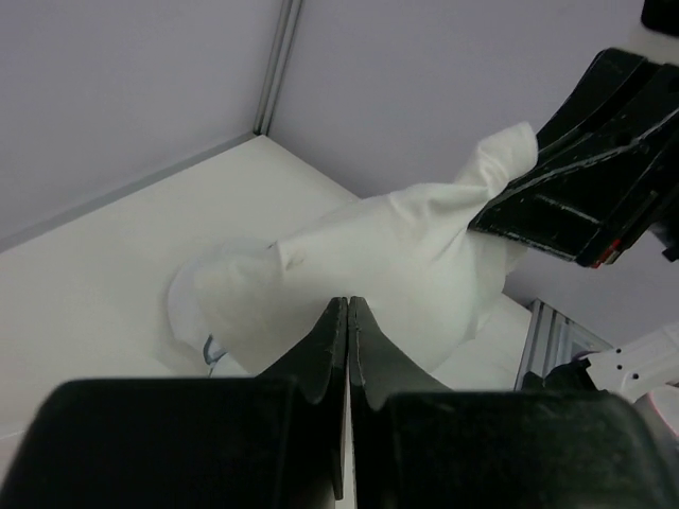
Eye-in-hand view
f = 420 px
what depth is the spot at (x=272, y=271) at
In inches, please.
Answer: 6.2
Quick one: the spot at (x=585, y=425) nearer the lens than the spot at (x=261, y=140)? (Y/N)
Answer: Y
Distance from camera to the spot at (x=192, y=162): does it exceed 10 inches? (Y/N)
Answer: Y
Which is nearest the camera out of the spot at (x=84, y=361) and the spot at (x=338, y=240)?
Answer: spot at (x=338, y=240)
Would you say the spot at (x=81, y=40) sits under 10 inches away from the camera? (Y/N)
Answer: N
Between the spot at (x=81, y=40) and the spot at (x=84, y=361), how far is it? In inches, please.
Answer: 15.3
